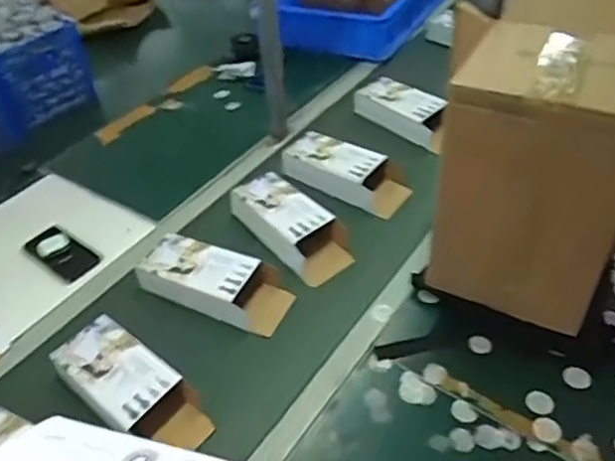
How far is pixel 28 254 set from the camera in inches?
41.57

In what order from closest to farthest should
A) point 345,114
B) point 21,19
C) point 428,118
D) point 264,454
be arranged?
point 264,454
point 428,118
point 345,114
point 21,19

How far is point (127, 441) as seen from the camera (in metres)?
0.272

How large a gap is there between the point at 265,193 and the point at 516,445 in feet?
1.869

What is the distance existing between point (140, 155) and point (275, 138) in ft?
1.165

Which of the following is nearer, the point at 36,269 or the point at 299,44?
the point at 36,269

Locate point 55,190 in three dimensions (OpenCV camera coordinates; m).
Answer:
(-0.503, -0.080, 1.168)

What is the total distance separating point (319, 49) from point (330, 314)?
762 millimetres

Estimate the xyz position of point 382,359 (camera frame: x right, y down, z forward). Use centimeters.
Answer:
(10.9, 18.8, 87.1)

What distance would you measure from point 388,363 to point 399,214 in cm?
36.0

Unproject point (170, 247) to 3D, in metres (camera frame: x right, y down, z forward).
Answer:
(-0.230, 0.029, 0.986)

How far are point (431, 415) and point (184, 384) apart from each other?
343 mm

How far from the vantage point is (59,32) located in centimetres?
238.2

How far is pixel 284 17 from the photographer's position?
4.588 ft

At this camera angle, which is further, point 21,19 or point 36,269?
point 21,19

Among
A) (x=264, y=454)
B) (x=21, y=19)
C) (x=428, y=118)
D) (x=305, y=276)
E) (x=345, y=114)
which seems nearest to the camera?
(x=264, y=454)

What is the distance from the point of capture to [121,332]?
0.865 metres

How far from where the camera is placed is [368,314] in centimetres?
93.4

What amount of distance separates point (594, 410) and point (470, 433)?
17.4 centimetres

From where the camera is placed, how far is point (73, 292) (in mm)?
959

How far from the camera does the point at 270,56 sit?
1.115 m

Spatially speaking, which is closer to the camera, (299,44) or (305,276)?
(305,276)

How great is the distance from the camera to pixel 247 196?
1.071 metres
